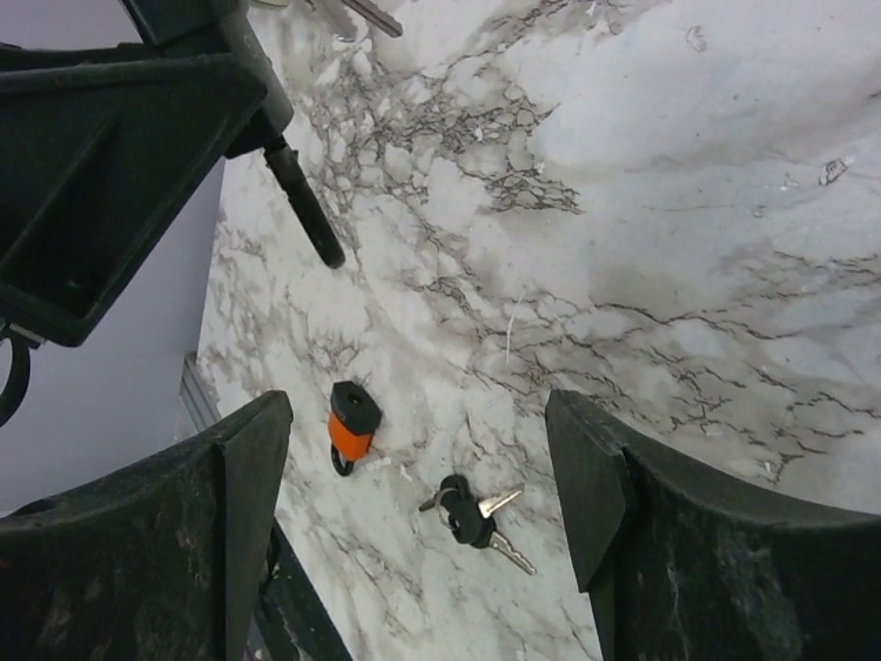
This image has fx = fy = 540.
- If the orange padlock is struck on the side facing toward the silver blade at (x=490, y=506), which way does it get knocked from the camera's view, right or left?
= left
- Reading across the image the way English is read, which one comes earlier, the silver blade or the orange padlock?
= the orange padlock
